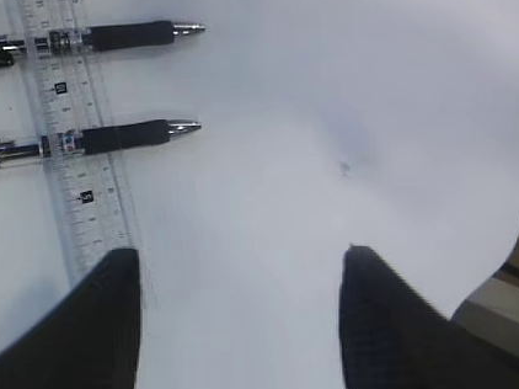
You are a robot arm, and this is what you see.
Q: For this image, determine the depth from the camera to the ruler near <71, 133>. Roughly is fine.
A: 0.27m
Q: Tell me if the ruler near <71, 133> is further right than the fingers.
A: no
